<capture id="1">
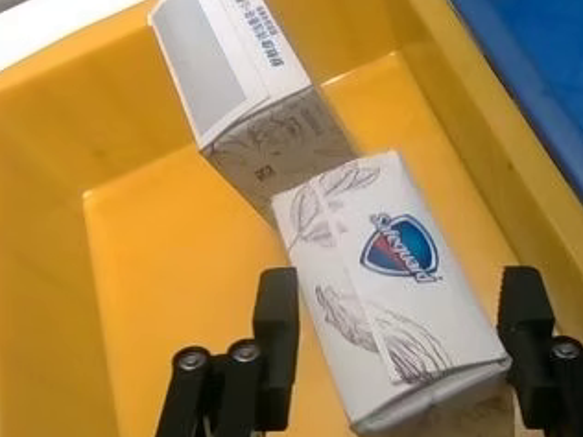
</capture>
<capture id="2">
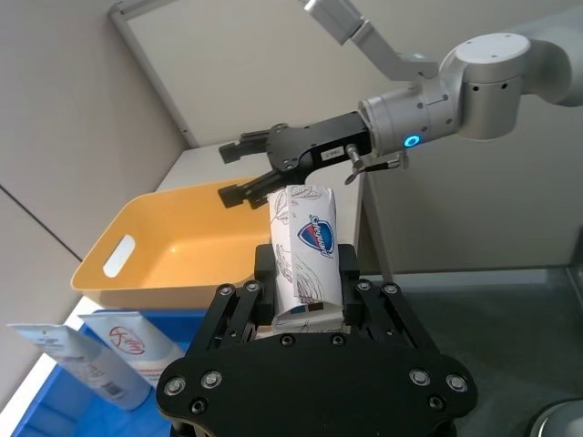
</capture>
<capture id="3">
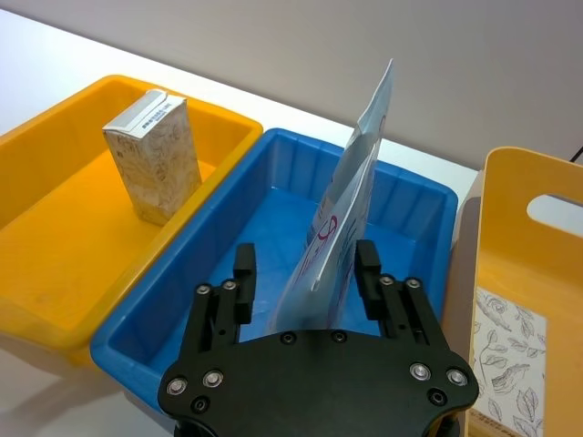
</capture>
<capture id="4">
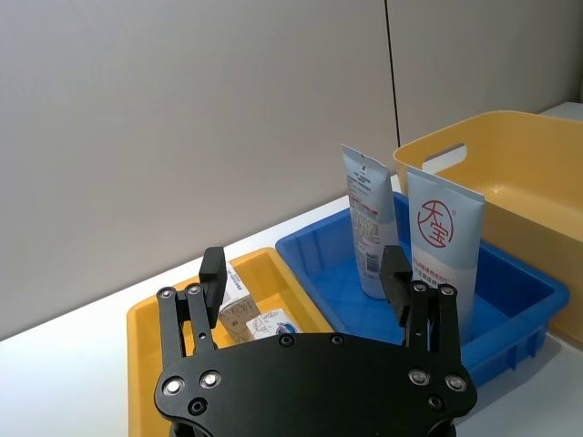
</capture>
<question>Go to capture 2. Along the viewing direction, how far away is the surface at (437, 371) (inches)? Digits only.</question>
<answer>4.0</answer>
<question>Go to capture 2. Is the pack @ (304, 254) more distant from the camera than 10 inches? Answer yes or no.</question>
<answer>no</answer>
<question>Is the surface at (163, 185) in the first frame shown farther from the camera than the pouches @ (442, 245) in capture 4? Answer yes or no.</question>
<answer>yes</answer>
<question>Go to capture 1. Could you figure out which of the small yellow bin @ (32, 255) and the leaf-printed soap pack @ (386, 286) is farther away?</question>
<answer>small yellow bin</answer>
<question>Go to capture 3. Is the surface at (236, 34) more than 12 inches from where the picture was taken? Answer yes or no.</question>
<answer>yes</answer>
